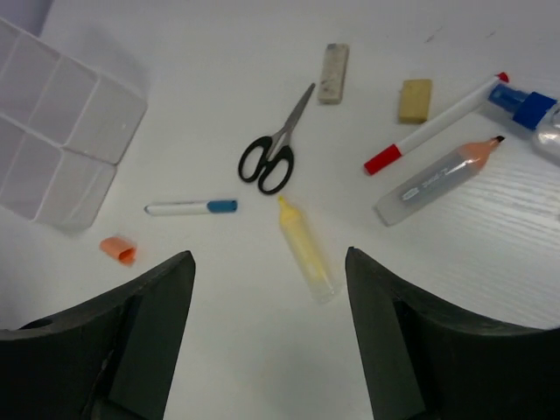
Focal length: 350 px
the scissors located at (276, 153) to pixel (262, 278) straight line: 119 mm
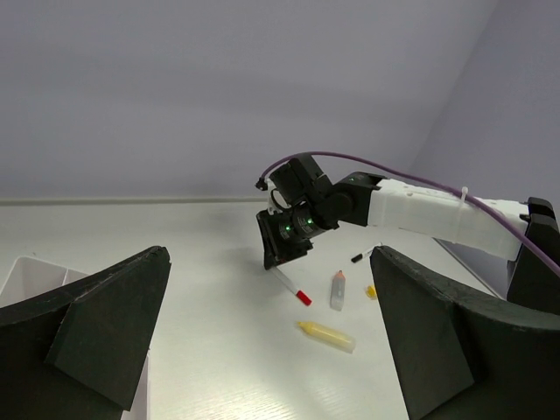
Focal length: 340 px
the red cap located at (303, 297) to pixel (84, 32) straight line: 577 mm
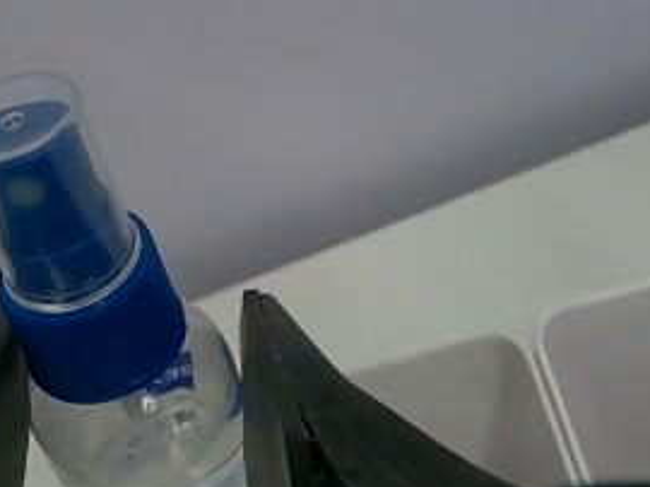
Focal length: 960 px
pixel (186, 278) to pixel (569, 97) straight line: 207 mm
